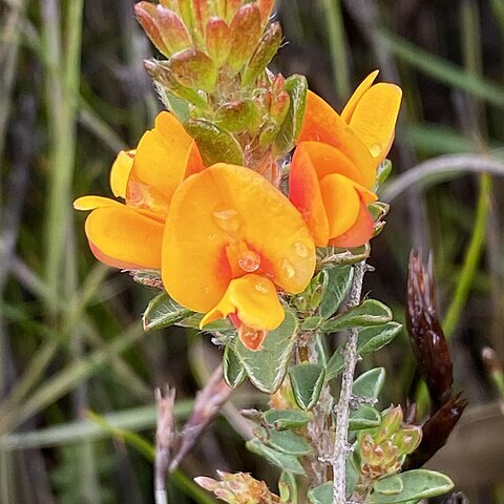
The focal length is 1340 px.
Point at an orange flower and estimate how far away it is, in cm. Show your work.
Pixel: (235, 249)
Edge pixels: (206, 169), (260, 345)
Size in pixels = √((260 - 206)² + (345 - 169)²) = 184 px
Physical size ≈ 1.4 cm
Distance = focal length · physical size / size in pixels = 1340 · 1.4 / 184 = 10.2 cm
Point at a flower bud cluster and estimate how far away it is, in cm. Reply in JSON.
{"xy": [386, 445], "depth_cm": 11.3}
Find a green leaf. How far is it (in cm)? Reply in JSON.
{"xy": [270, 356], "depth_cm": 10.3}
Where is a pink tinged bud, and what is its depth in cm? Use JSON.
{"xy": [244, 36], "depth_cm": 10.0}
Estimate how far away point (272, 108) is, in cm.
10.3
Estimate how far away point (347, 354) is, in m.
0.112
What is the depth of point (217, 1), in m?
0.100
